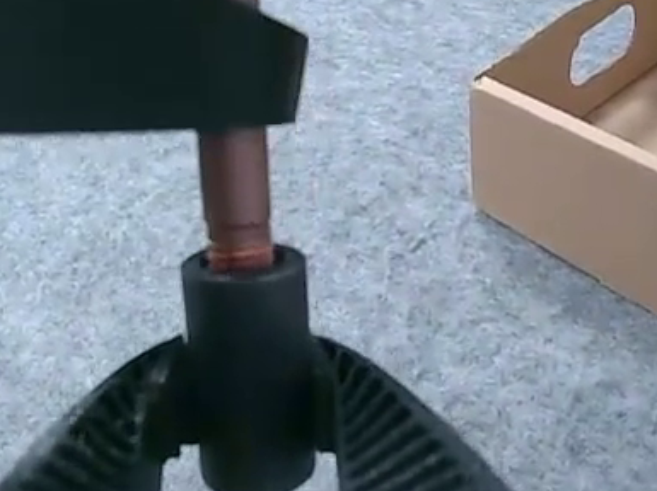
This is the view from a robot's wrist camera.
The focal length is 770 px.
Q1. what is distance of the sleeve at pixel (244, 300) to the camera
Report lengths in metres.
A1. About 0.113m from the camera.

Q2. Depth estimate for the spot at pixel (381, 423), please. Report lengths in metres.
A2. It's 0.108m away.

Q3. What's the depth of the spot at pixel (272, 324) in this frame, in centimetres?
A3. Its depth is about 11.6cm.

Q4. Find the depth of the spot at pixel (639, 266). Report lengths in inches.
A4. Looks like 10.2in.

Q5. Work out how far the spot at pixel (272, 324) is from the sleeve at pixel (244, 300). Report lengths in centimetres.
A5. My estimate is 0.6cm.

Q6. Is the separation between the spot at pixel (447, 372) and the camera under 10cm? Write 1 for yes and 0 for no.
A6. 0

